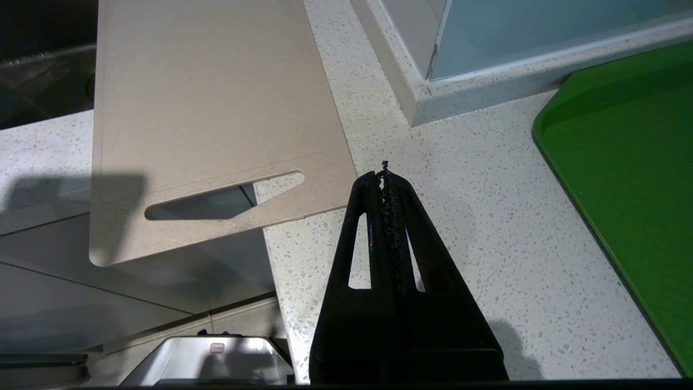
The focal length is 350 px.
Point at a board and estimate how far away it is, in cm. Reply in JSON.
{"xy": [211, 98], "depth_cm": 36.6}
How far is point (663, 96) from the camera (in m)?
0.38
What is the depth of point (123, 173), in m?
0.33
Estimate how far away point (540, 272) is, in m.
0.29
